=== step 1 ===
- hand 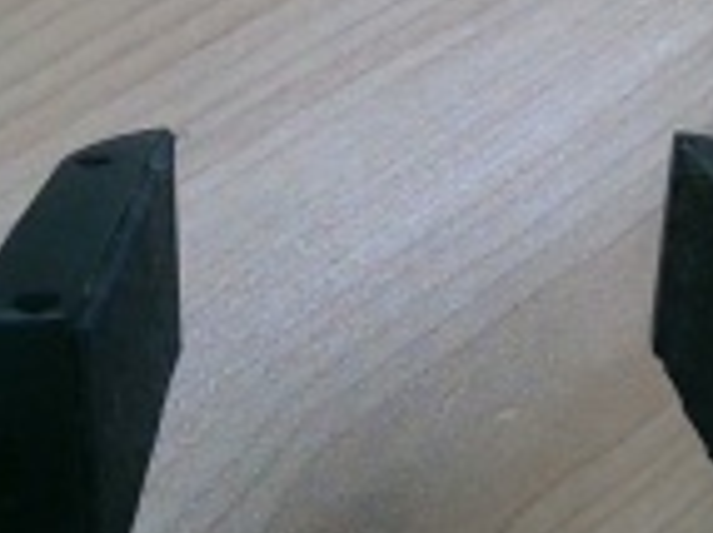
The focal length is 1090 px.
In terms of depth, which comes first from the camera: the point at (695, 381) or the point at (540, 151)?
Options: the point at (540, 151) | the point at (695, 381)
the point at (695, 381)
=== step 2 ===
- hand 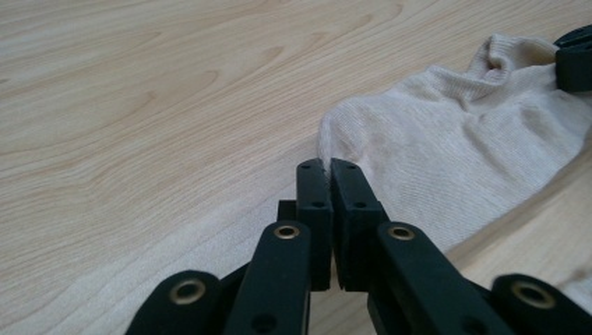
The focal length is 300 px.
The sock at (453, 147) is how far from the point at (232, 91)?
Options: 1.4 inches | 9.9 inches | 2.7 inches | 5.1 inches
5.1 inches
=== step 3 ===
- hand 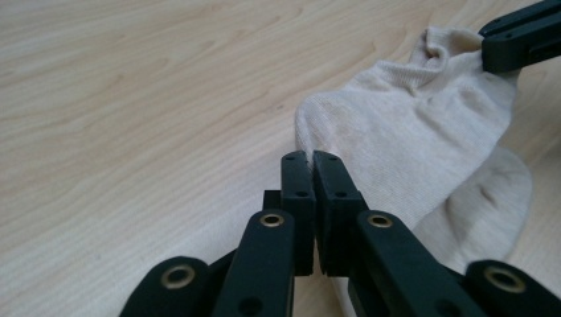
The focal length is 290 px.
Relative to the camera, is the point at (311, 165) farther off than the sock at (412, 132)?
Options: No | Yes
No
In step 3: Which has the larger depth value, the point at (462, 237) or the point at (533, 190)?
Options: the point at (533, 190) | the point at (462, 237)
the point at (533, 190)
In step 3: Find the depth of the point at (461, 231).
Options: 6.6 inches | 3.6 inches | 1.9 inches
6.6 inches
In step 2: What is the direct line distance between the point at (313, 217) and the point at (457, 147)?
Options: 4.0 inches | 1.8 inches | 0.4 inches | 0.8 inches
4.0 inches
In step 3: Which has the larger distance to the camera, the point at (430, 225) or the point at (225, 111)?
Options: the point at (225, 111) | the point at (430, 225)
the point at (225, 111)
